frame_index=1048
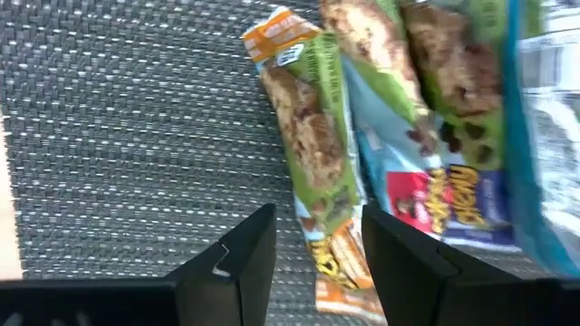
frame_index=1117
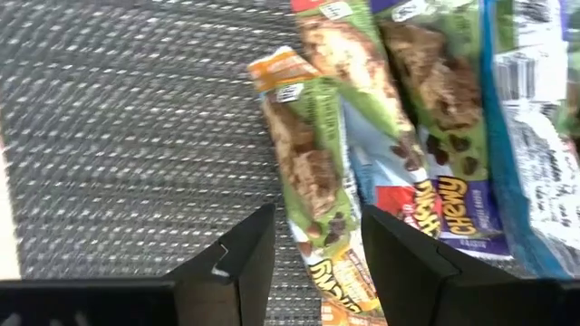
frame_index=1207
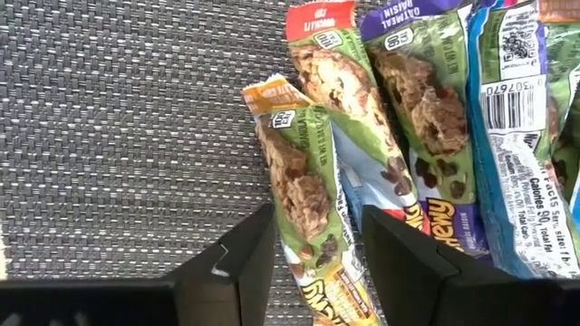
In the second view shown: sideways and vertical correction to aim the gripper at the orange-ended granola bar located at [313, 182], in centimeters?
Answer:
left by 0.2, then up by 1.1
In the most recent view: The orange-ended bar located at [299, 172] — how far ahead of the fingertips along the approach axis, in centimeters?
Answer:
0.6
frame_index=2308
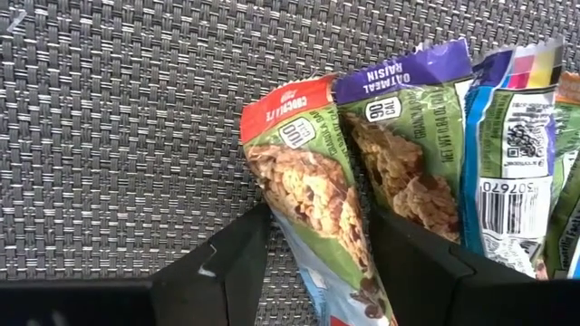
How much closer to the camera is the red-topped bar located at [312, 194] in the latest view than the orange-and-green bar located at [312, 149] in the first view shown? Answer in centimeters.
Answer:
3.1
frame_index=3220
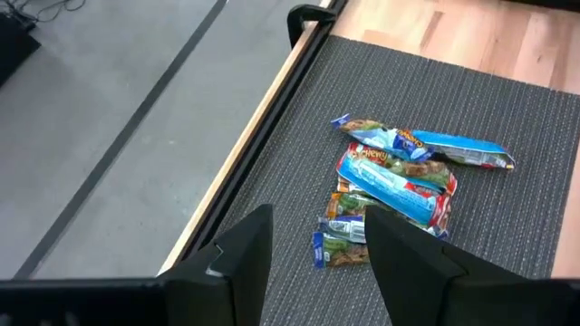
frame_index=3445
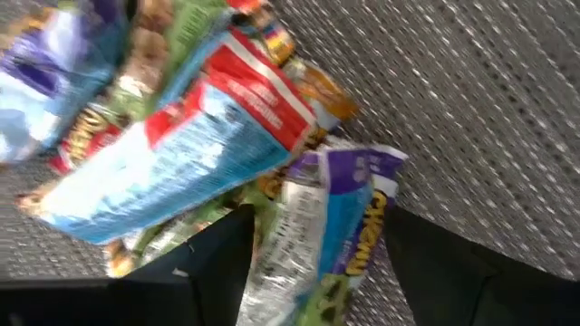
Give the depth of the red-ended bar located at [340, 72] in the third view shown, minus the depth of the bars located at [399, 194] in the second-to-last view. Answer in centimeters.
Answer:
-20.6
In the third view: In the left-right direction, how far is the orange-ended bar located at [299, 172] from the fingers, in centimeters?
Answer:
left by 0.8
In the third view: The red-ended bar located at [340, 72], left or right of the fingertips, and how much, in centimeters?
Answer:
right by 0.7
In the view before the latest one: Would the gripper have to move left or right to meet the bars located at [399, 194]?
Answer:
right
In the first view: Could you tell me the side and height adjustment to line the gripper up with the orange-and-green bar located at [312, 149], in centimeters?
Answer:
left by 0.3, then up by 2.4
